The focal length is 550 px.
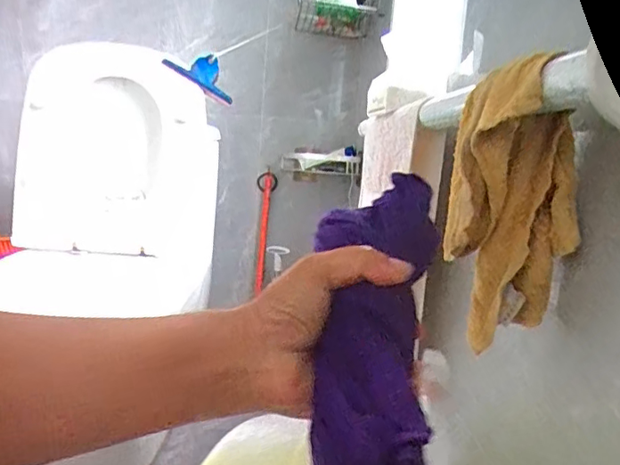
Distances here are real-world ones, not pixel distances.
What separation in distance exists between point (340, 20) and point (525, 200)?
0.868 metres

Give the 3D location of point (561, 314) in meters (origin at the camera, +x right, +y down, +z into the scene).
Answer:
(0.202, 0.066, 0.441)

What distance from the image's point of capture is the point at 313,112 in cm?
151.0

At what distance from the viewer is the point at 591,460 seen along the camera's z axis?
1.288 ft

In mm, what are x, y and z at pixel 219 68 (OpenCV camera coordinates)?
(-187, -340, 1135)

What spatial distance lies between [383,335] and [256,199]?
1235 millimetres

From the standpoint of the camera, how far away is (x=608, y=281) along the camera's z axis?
0.387 meters

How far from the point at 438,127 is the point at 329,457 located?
1.405 ft

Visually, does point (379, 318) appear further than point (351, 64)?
No

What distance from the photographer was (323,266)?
11.94 inches

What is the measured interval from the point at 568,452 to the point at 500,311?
0.116 meters

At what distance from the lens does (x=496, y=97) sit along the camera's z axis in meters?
0.381

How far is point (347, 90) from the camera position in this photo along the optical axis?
154.8cm

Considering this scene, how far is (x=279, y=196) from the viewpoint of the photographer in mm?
1519

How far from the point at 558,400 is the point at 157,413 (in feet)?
1.063

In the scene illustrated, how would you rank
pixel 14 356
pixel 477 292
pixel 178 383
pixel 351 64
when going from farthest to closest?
1. pixel 351 64
2. pixel 477 292
3. pixel 178 383
4. pixel 14 356

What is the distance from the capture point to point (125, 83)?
3.618 ft

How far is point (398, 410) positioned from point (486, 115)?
22.2 cm

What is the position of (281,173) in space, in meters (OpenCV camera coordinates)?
(-0.078, -0.160, 1.486)

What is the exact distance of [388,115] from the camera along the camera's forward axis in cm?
74.2

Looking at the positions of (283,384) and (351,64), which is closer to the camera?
(283,384)

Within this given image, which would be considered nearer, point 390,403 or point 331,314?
point 390,403

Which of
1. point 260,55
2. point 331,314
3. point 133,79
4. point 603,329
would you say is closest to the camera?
point 331,314
